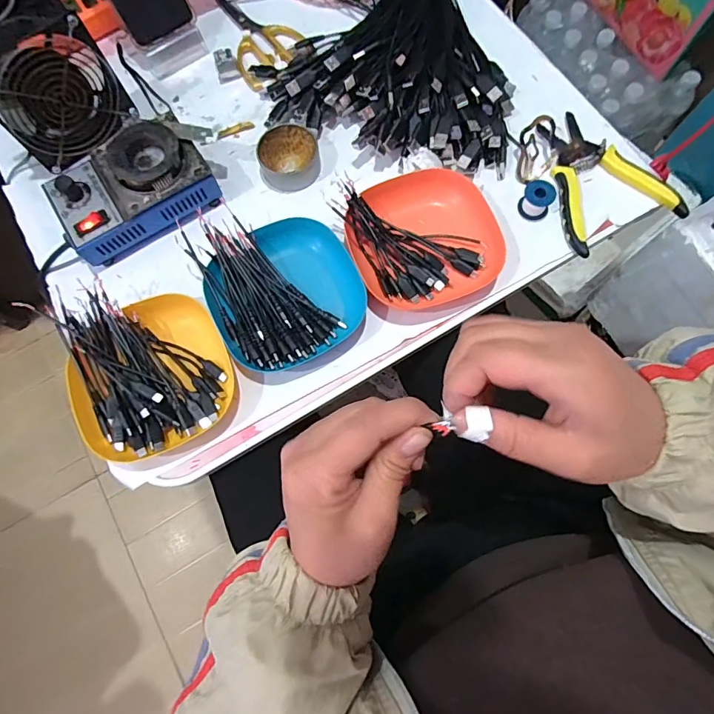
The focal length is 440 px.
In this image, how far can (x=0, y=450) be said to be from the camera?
948 millimetres

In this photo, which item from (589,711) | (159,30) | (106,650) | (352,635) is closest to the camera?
(589,711)

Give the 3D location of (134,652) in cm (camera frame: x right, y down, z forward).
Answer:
(-40.9, 54.3, 81.7)

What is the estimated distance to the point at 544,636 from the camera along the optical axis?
23.0 centimetres

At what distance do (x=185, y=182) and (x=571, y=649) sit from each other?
0.469 m

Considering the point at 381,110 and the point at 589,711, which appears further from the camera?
the point at 381,110

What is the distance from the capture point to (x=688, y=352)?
9.38 inches

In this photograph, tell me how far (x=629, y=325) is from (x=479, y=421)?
0.501 meters

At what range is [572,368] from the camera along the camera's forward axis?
19.8 cm

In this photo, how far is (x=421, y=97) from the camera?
0.456m

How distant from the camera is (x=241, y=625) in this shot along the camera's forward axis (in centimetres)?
23.4

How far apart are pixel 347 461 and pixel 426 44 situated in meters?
0.462

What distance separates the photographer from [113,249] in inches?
17.38

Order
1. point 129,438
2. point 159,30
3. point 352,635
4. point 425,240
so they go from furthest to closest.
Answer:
1. point 159,30
2. point 425,240
3. point 129,438
4. point 352,635

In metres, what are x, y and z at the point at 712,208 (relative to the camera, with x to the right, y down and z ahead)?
(0.371, -0.155, 0.464)

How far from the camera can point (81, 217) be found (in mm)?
432

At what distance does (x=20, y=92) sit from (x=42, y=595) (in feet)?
2.868

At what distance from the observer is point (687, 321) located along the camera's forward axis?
1.691ft

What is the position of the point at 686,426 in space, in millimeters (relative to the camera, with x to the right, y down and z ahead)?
(157, 33, 211)

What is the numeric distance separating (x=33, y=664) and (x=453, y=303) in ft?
3.237

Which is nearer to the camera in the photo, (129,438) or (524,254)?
(129,438)

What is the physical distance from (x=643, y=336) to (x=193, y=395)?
56.7 cm
